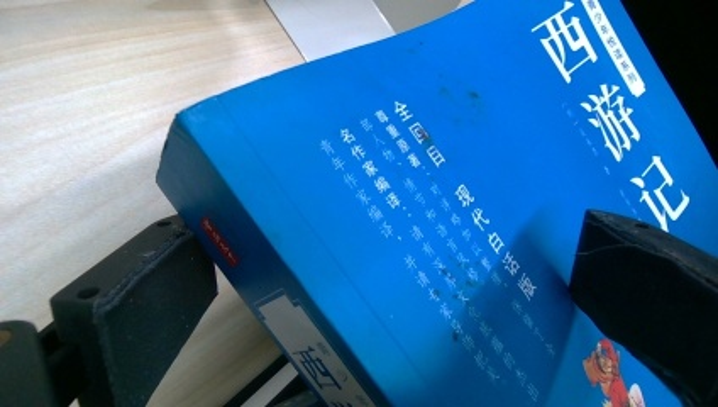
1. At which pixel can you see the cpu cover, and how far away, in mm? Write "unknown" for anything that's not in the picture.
unknown
2. Locate the cover and estimate the distance from the camera (mm). Write "unknown" for anything that's not in the picture.
x=473, y=170, 97 millimeters
